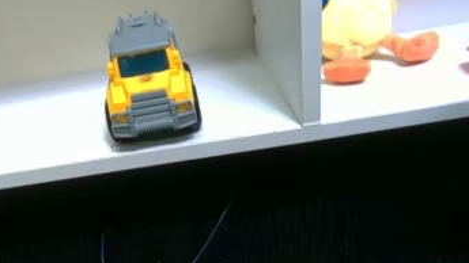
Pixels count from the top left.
**Slicing the image top to bottom at a point between the toy truck at (151, 105) and the yellow plush duck at (359, 7), would the yellow plush duck at (359, 7) be in the right or left half?**
Right

**Split the photo with one vertical cut so the yellow plush duck at (359, 7) and the toy truck at (151, 105) land in different parts: is the yellow plush duck at (359, 7) in the left or right part?**
Right

